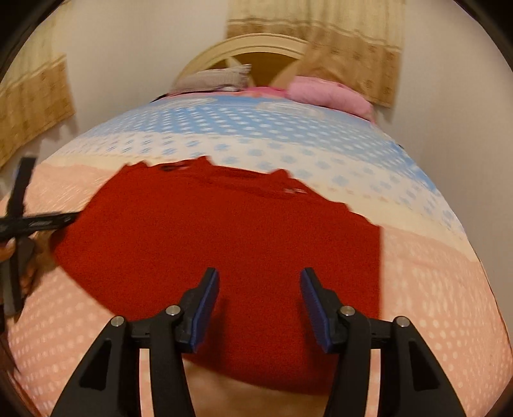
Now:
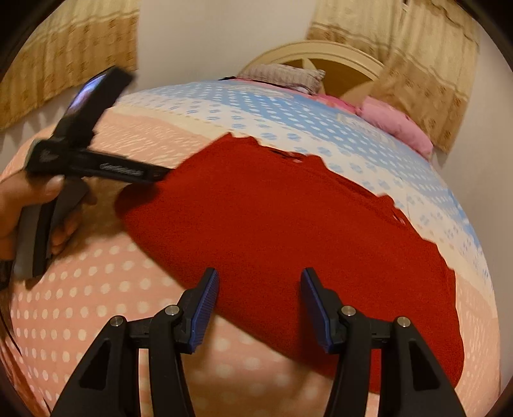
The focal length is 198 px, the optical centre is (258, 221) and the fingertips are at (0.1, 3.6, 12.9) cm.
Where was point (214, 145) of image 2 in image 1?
[113, 179]
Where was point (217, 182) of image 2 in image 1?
[114, 212]
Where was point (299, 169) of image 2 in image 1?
[181, 176]
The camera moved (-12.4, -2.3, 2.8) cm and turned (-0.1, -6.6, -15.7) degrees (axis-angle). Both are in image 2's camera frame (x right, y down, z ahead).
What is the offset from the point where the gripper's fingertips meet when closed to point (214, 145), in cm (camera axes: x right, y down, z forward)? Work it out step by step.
Same point in image 1: (113, 179)
Lens distortion: too large to triangulate
Depth: about 24.5 cm
Right of the camera: about -5.8 cm
Down from the camera: about -10.1 cm
From the fingertips = (right, down, depth) - fingertips = (-5.8, -10.1, 24.5) - (0.1, 3.6, 12.9) = (-5.9, -13.7, 11.6) cm
Would the fingertips close on that exact spot? no
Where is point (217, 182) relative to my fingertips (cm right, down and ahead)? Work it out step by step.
Same point in image 1: (114, 212)
Lens distortion: too large to triangulate
Depth: about 19.3 cm
Right of the camera = (x - centre x) * depth / focal length = (217 - 258) * 19.3 / 198 = -4.0 cm
Down from the camera = (y - centre y) * depth / focal length = (182 - 221) * 19.3 / 198 = -3.8 cm
From the fingertips = (right, down, depth) - fingertips = (-4.0, -3.8, 19.3) - (0.1, 3.6, 12.9) = (-4.1, -7.4, 6.4) cm
Would the fingertips close on that exact spot? no
